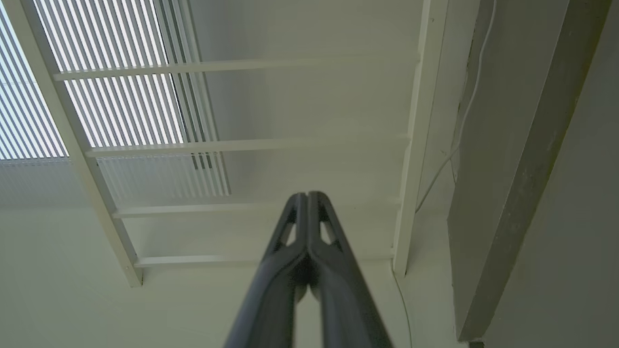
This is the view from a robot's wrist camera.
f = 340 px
Prompt: Determine the distance from the surface at (562, 34) to the surface at (220, 221). Tell me briefly.
Response: Roughly 37.9 inches in a straight line.

Prompt: in the picture how much farther away the surface at (220, 221) is than the surface at (377, 50)
Tell me briefly.
Response: 6.8 inches behind.

Prompt: In this picture, how far from the camera is the surface at (290, 143)? Tell me briefly.
Response: 31.7 inches or so.

